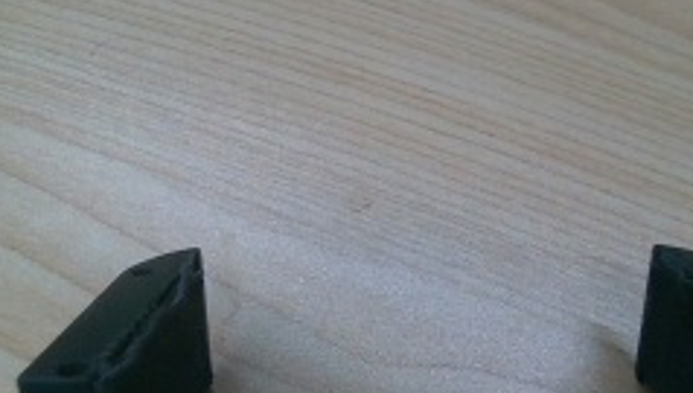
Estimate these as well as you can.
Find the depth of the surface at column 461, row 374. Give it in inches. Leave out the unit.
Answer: 4.0
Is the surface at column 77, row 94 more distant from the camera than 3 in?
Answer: yes
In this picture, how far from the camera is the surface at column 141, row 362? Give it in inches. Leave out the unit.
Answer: 2.6
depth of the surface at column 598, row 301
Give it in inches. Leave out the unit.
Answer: 4.2
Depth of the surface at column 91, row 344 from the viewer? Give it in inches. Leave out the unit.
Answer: 2.6
